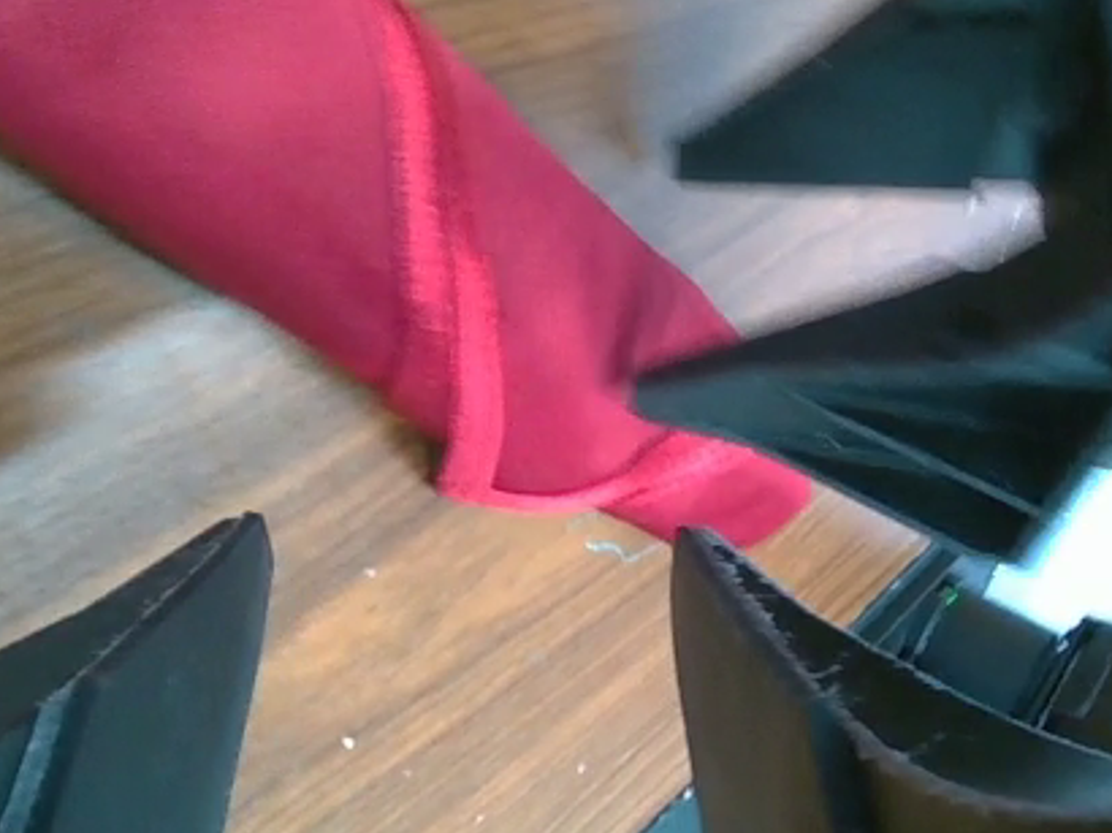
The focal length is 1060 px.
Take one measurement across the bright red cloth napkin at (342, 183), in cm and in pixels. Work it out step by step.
Real size: about 5.2 cm
Endpoints: (230, 295), (463, 63)
Size in the image = sqrt((463 - 230)^2 + (295 - 63)^2) = 329 px
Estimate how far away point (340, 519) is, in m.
0.218
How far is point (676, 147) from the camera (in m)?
0.240
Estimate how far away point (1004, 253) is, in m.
0.151
